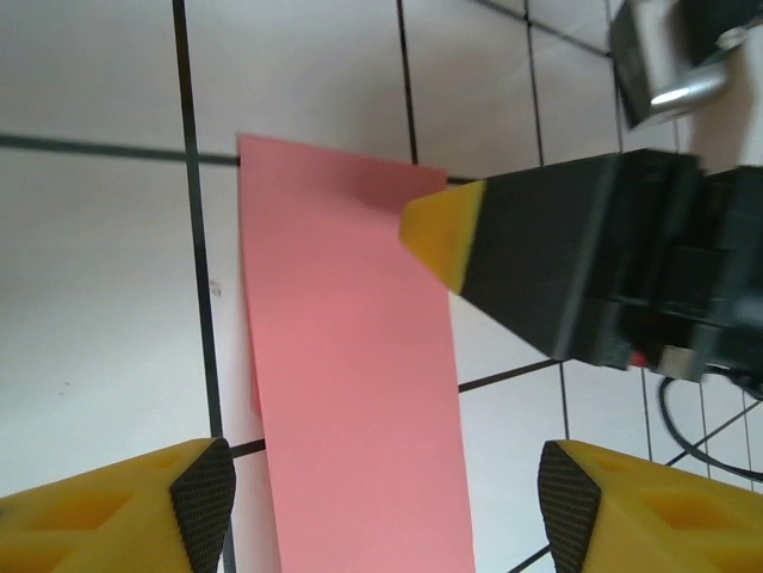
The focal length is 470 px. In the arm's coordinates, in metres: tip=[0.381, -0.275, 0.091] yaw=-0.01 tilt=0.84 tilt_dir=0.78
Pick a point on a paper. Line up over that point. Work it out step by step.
Paper: at (352, 382)
Where the gripper would land: (231, 409)
Offset right in the picture ≈ 0.049 m
Offset up in the picture ≈ 0.006 m
Picture right, in the arm's axes = (cos(yaw), sin(yaw)) = (cos(-0.01), sin(-0.01)) = (1.000, -0.010)
Picture up, in the arm's axes = (-sin(yaw), cos(yaw)) = (0.010, 1.000)
Move = offset right × picture right + offset up × picture up = 0.049 × (1.000, -0.010) + 0.006 × (0.010, 1.000) = (0.049, 0.006) m
Goal = tip + move = (0.381, -0.275) + (0.049, 0.006) = (0.430, -0.269) m
Distance to move = √(0.049² + 0.006²) = 0.049 m
Lined up already (within 0.02 m)? 0.049 ≥ 0.02, so no
